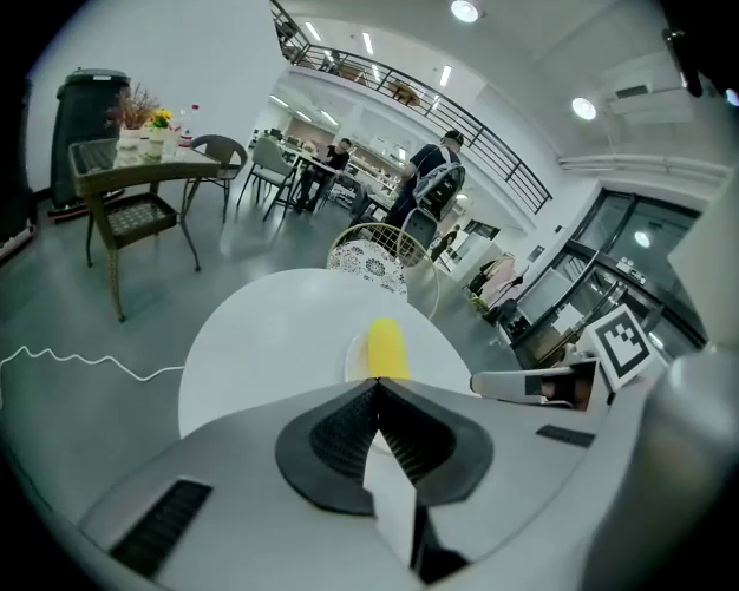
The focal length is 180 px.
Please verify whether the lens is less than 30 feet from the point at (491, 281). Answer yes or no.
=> yes
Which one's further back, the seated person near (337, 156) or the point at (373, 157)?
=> the point at (373, 157)
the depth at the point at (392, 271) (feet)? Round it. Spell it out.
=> three feet
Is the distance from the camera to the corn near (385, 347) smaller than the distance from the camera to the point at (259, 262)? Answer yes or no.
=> yes
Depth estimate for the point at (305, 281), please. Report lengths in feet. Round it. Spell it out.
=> one foot
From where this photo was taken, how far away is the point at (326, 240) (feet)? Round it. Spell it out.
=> seven feet
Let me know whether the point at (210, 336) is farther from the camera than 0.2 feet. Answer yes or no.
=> yes
